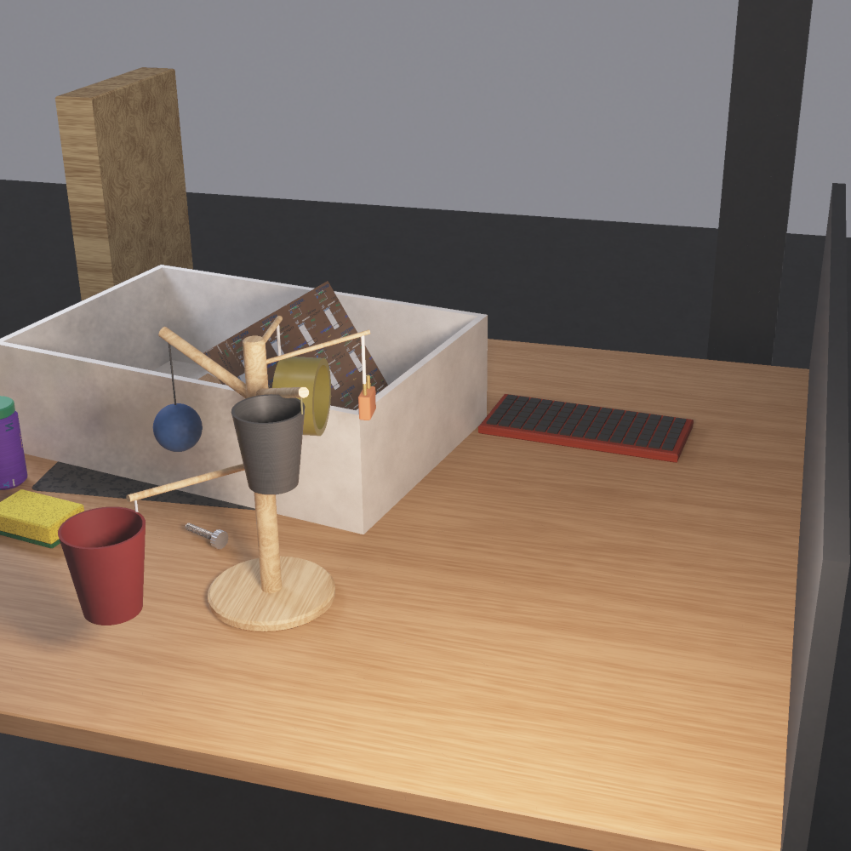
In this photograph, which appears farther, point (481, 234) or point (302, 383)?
point (481, 234)

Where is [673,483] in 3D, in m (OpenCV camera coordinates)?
(0.345, 0.081, 1.772)

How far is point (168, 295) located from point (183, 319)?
47 mm

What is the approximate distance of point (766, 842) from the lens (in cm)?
114.1

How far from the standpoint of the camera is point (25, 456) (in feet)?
6.141

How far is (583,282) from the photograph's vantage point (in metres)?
5.312

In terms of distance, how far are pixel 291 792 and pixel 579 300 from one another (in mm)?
3008

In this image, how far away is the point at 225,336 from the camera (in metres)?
2.130

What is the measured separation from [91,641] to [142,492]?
8.56 inches

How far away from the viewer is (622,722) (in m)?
1.298

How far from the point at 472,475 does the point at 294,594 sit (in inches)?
15.65

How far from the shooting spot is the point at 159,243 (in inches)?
143.82

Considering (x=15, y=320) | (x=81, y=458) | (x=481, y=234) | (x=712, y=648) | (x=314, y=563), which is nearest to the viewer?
(x=712, y=648)

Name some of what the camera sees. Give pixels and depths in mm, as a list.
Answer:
- cup [106,568]: 1285 mm
- ball [177,427]: 1457 mm

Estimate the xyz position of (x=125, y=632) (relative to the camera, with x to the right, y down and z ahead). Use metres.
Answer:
(-0.343, 0.237, 1.454)

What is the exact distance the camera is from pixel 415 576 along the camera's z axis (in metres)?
1.557

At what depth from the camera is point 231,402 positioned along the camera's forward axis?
166.5cm
